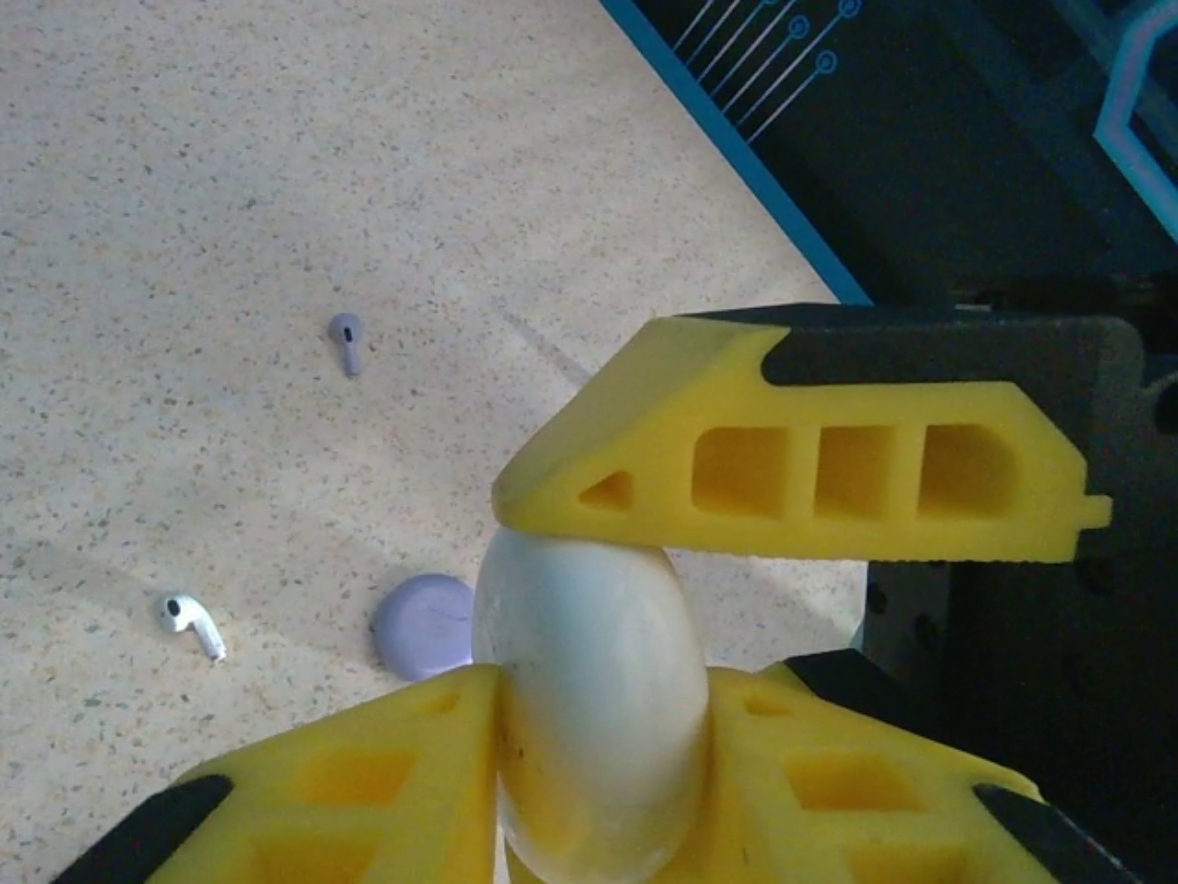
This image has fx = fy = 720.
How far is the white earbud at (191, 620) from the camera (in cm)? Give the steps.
Real size: about 2.8 cm
Edge pixels: (161, 602), (223, 641)
Size in pixels = sqrt((223 - 161)^2 + (641 - 602)^2) = 73 px
Distance from the camera = focal length * real size / size in pixels = 720 * 2.8 / 73 = 27.6 cm
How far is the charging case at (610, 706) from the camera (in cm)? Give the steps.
Real size: about 2.3 cm
Edge pixels: (507, 706), (707, 706)
Size in pixels = 707 - 507 = 200 px
Distance from the camera = focal length * real size / size in pixels = 720 * 2.3 / 200 = 8.3 cm
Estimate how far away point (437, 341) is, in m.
0.394
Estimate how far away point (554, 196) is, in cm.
49.0
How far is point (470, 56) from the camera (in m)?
0.501
